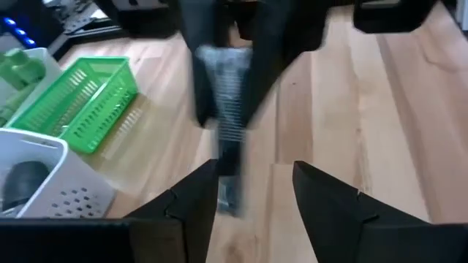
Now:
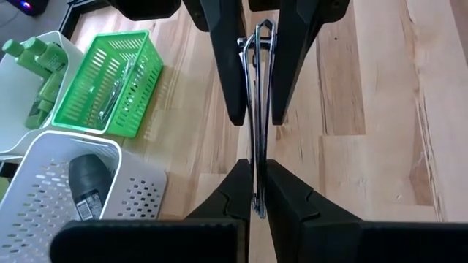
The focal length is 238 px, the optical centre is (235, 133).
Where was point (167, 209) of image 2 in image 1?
hidden
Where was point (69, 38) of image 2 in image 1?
[57, 62]
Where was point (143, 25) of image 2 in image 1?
[129, 59]
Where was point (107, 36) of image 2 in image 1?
[90, 59]
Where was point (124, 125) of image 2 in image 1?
[83, 138]
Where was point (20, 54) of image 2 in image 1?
[0, 63]
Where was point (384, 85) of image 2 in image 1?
[331, 124]
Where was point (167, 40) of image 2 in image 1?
[147, 73]
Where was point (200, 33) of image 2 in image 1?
[178, 69]
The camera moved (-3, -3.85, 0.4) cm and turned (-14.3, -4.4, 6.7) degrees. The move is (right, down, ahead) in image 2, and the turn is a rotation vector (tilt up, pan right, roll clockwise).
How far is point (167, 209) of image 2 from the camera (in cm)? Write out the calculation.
Same point in image 1: hidden, so can't triangulate
Depth by eye ≈ 27.6 cm
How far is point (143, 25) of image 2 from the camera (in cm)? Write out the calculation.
Same point in image 1: (129, 59)
Lens distortion: small
Corrected for the turn = (129, 59) rotated by (14.3, 4.4, -6.7) degrees = (128, 5)
Shift in y = 5 − 25 = -20 px
Pixels from centre = 5 − 133 = -128 px
Depth = (focal length × move down − pixels from centre × move ahead) / shift = (238 × (-3.85) − (-128) × 0.4) / (-20) = (-916.3 − (-51.2)) / (-20) = -865.1 / (-20) = 43.3 cm
